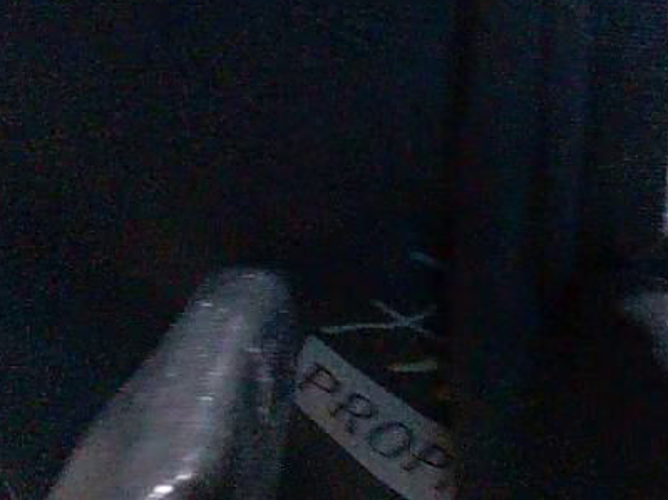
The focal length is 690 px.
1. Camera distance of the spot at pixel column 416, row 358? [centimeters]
10.6
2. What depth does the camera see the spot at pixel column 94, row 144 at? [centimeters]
9.5
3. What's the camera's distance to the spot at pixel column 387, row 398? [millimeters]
110
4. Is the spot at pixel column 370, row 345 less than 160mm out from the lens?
Yes.
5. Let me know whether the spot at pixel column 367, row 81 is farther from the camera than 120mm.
No.
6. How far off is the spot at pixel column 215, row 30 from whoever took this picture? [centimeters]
8.5
